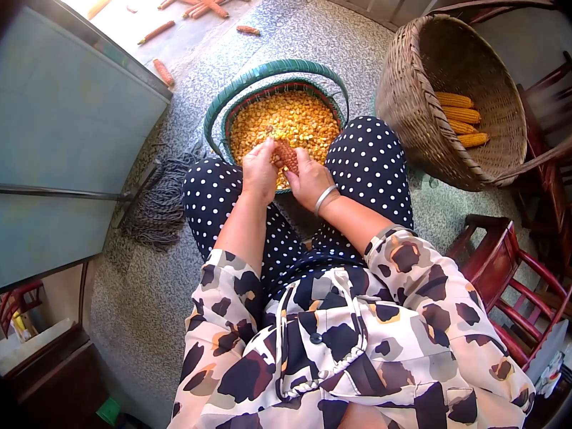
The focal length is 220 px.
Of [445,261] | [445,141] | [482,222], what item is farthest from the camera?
[482,222]

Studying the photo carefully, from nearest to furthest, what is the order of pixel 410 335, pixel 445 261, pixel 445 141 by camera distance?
pixel 410 335, pixel 445 261, pixel 445 141

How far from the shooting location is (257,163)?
0.339 meters

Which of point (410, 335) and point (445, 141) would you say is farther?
point (445, 141)

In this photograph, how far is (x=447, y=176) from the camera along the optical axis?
0.404 metres

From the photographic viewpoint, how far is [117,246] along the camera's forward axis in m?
0.767

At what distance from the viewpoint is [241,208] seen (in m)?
0.331

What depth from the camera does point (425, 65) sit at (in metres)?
0.554

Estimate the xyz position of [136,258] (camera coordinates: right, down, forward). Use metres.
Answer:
(-0.631, 0.190, 0.762)

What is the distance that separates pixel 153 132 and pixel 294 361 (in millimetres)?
902

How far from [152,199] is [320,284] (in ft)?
2.206

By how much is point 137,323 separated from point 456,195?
158.1 cm

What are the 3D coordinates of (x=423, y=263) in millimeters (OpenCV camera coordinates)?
(177, 64, 239)

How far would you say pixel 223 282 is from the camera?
27.1 centimetres

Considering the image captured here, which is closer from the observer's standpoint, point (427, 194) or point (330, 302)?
point (330, 302)

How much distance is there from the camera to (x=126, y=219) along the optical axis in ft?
2.322

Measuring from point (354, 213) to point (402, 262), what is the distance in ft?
0.364

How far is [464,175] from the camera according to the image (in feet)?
1.173

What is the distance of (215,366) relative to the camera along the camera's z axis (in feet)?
0.620

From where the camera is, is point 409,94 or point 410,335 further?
point 409,94

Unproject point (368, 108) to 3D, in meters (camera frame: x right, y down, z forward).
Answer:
(0.301, -0.385, 0.697)

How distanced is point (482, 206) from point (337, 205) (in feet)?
3.118

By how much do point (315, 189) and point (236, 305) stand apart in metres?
0.217
